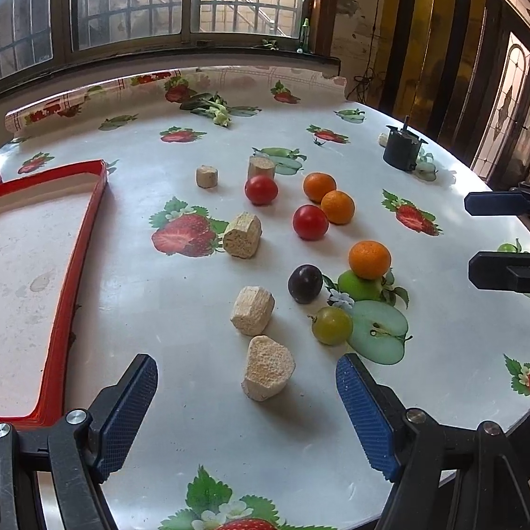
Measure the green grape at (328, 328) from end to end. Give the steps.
Actual size: about 2.6 cm
Endpoints: (316, 338), (347, 313)
Size in pixels = sqrt((347 - 316)^2 + (338 - 313)^2) = 40 px
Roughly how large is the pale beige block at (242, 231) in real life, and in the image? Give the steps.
Actual size: about 3.9 cm
Endpoints: (236, 256), (248, 213)
Size in pixels = sqrt((248 - 236)^2 + (256 - 213)^2) = 45 px
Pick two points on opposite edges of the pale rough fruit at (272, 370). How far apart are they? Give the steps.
Actual size: about 2.5 cm
Endpoints: (245, 365), (291, 374)
Size in pixels = sqrt((291 - 245)^2 + (374 - 365)^2) = 47 px
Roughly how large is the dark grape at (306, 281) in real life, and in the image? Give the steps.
Actual size: about 2.8 cm
Endpoints: (292, 296), (319, 269)
Size in pixels = sqrt((319 - 292)^2 + (296 - 269)^2) = 38 px
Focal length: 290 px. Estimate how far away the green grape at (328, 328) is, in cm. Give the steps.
Depth = focal length * actual size / size in pixels = 290 * 2.6 / 40 = 18.9 cm
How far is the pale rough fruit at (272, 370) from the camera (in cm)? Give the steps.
Depth = focal length * actual size / size in pixels = 290 * 2.5 / 47 = 15.4 cm
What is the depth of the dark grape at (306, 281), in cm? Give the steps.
Depth = focal length * actual size / size in pixels = 290 * 2.8 / 38 = 21.4 cm
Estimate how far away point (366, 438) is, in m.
0.079
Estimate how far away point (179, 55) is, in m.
1.005
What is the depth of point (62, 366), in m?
0.149
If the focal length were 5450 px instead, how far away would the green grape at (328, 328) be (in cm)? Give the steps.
Depth = focal length * actual size / size in pixels = 5450 * 2.6 / 40 = 354.2 cm
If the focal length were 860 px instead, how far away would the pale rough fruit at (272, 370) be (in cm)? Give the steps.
Depth = focal length * actual size / size in pixels = 860 * 2.5 / 47 = 45.7 cm
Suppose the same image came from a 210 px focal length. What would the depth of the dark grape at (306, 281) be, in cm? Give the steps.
Depth = focal length * actual size / size in pixels = 210 * 2.8 / 38 = 15.5 cm
